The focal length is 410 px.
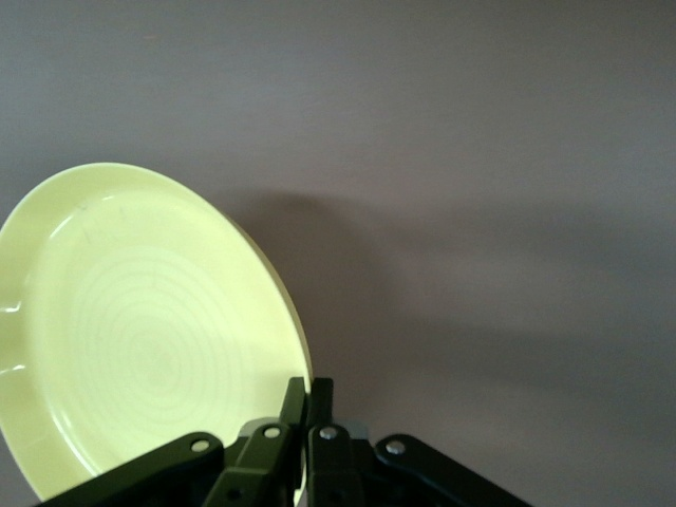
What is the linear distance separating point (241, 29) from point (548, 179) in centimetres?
21.0

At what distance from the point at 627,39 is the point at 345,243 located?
19.5 cm

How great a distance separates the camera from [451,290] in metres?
0.26

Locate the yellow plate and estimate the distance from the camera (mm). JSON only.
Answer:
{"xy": [138, 338], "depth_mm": 201}

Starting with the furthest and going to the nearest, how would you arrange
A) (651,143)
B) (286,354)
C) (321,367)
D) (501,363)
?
(321,367), (501,363), (651,143), (286,354)

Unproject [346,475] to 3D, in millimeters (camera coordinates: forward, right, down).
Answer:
(93, 1, 51)

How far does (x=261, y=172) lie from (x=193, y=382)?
14.0 centimetres

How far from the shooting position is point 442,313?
10.53 inches

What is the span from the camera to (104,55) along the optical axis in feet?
0.90

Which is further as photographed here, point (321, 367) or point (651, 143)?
point (321, 367)

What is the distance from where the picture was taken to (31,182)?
0.991ft

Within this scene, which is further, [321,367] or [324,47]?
[321,367]

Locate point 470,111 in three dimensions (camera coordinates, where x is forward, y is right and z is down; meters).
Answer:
(0.241, 0.077, -0.085)

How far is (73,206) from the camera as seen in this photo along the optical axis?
0.19m

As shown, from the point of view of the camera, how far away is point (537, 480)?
0.926 ft

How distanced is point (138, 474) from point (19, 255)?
6.17 inches

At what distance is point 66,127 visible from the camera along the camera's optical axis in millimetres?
288

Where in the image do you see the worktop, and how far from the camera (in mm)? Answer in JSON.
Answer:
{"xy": [475, 158], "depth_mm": 246}

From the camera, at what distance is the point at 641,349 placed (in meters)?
0.25
